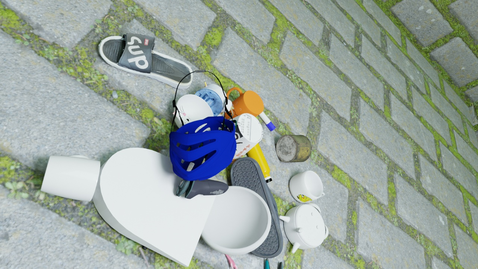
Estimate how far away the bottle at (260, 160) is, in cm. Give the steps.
Opposite edges: (252, 147), (268, 182)
True size ≈ 11.5 cm
Apparent size = √((268 − 252)² + (182 − 147)²) = 38 px
Focal length ≈ 340 px
Distance = focal length × true size / apparent size = 340 × 11.5 / 38 = 102.9 cm
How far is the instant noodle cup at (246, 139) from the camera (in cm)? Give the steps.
Opposite edges: (242, 113), (242, 156)
True size ≈ 11.9 cm
Apparent size = 156 − 113 = 43 px
Distance = focal length × true size / apparent size = 340 × 11.9 / 43 = 94.1 cm
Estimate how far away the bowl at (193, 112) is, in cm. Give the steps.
Opposite edges: (174, 121), (211, 109)
True size ≈ 10.4 cm
Apparent size = √((211 − 174)² + (121 − 109)²) = 39 px
Distance = focal length × true size / apparent size = 340 × 10.4 / 39 = 90.7 cm
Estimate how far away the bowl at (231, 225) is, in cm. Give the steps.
Opposite edges: (250, 189), (224, 254)
True size ≈ 17.0 cm
Apparent size = √((250 − 224)² + (254 − 189)²) = 70 px
Distance = focal length × true size / apparent size = 340 × 17.0 / 70 = 82.6 cm
